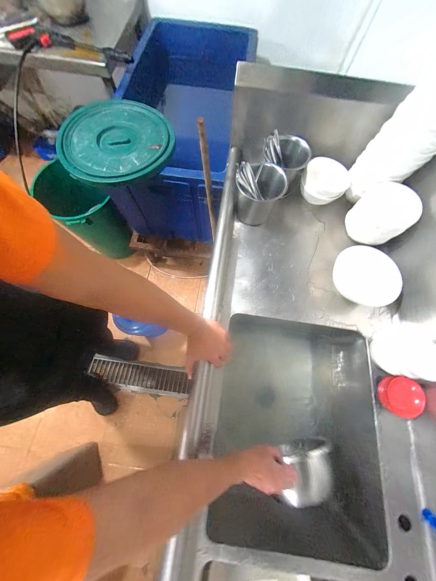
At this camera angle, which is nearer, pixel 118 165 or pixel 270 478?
pixel 270 478

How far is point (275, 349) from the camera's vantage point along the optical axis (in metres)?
0.764

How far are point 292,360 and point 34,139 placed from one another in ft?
7.634

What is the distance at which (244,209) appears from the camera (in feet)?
1.974

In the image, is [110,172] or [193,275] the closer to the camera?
[110,172]

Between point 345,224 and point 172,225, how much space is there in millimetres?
812

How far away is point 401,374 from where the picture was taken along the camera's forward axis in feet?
1.484

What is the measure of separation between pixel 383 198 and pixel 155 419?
147.3cm

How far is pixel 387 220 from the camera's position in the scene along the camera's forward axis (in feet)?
1.765

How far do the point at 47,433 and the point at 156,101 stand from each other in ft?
7.275

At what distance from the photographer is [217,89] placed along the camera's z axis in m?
1.144

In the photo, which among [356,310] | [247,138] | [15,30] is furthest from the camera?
[15,30]

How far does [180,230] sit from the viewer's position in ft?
3.549

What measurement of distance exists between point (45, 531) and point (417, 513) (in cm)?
69.9

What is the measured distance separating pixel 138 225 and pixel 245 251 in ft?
2.507

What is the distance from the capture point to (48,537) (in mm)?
180

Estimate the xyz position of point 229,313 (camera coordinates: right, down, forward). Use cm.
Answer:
(3.3, 6.9, 55.7)

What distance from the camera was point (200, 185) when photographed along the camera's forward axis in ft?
2.398

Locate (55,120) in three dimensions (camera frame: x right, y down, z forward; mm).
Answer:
(-1372, -1442, 1600)

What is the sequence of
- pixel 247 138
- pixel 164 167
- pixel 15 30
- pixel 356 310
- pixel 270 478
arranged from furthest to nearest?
pixel 15 30
pixel 164 167
pixel 247 138
pixel 356 310
pixel 270 478

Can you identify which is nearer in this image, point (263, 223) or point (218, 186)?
point (263, 223)

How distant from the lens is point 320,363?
68.8 cm

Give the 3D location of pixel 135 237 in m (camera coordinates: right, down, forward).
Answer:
(-0.495, -0.322, 1.138)
